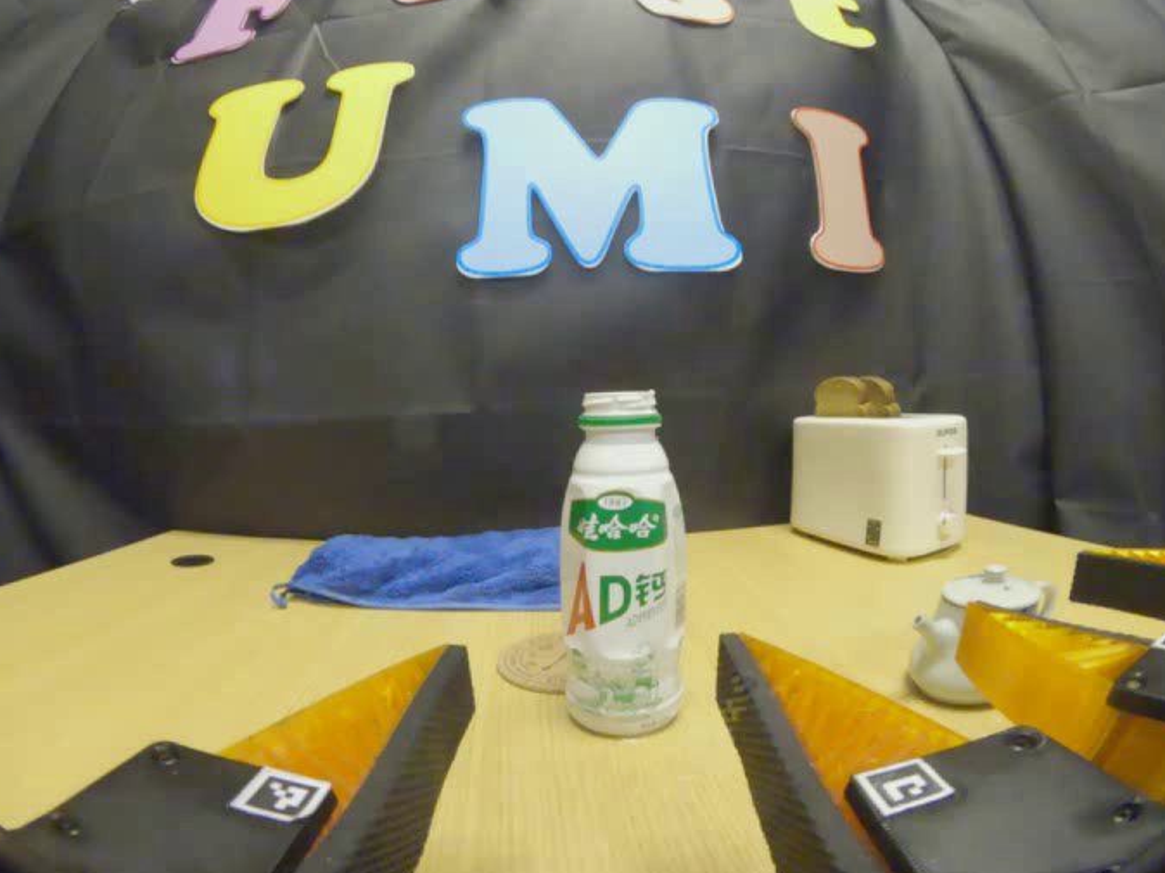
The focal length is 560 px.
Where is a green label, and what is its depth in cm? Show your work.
Pixel: (616, 524)
Edge pixels: (569, 521), (666, 521)
Apparent span = 666 - 569 = 97 px
Real span: about 4.2 cm
Depth = focal length * real span / apparent span = 560 * 4.2 / 97 = 24.2 cm
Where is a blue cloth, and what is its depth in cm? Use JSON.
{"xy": [431, 571], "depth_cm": 47.4}
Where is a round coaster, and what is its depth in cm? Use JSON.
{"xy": [531, 662], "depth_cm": 34.0}
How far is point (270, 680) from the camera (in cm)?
28.8
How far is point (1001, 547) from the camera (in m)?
0.489
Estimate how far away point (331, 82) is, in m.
0.625
